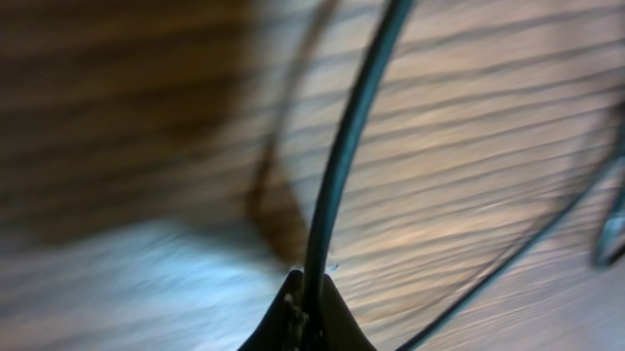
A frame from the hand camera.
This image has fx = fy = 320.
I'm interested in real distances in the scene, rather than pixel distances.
Distance between pixel (280, 87) and pixel (145, 138) please
Tell me briefly.
As the crow flies, pixel (280, 87) to pixel (145, 138) is 3.0 cm.
From the camera, how far is pixel (319, 22)? Answer in a sentence.
In this image, the depth of pixel (319, 22) is roughly 6.5 cm.
Find the real distance, not the image one, between pixel (319, 22) and pixel (385, 150). Tell me briefly.
As the crow flies, pixel (319, 22) to pixel (385, 150) is 3.9 cm.
please estimate depth for pixel (529, 316)
Tell me briefly.
Measured from the camera, pixel (529, 316) is 20.1 cm away.
Which is the more faraway one, pixel (254, 23) or pixel (385, 150)? Answer in a sentence.
In terms of distance to the camera, between pixel (254, 23) and pixel (385, 150) the larger belongs to pixel (385, 150).
Looking at this photo, what's the depth of pixel (175, 129)? Tell me briefly.
The depth of pixel (175, 129) is 6.6 cm.
